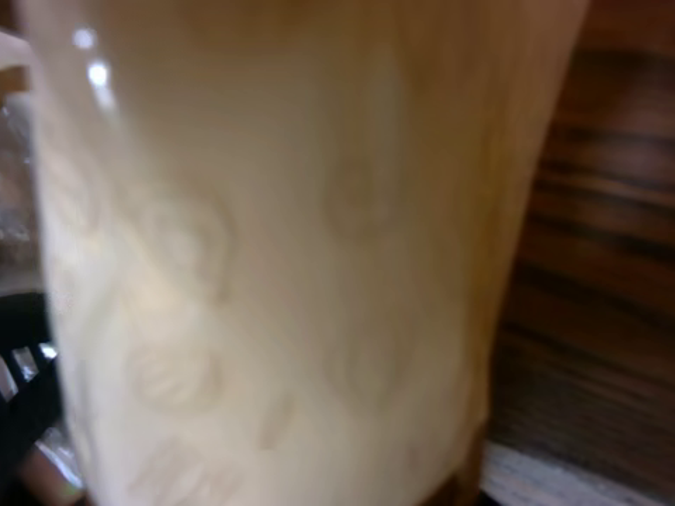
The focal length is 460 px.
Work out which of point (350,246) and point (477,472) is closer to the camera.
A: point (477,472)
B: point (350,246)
B
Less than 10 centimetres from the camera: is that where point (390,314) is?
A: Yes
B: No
A
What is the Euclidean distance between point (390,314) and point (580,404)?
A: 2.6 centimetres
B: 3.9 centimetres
B
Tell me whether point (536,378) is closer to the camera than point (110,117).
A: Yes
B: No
B
